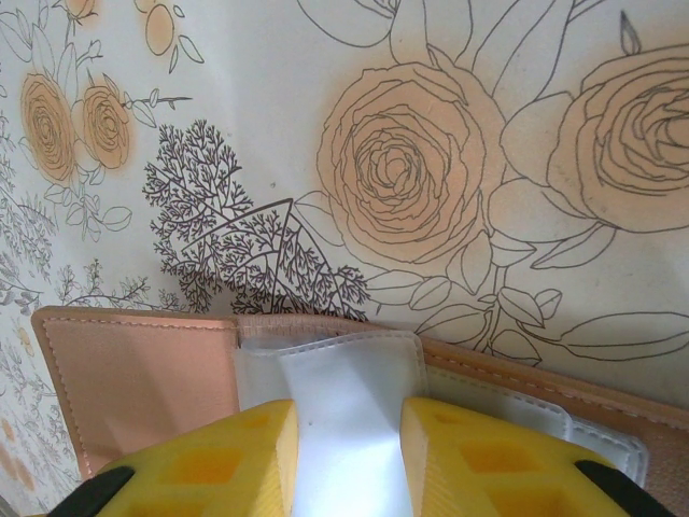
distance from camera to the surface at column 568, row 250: 7.0 centimetres
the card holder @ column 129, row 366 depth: 11.0 centimetres
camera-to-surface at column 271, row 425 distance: 7.6 centimetres
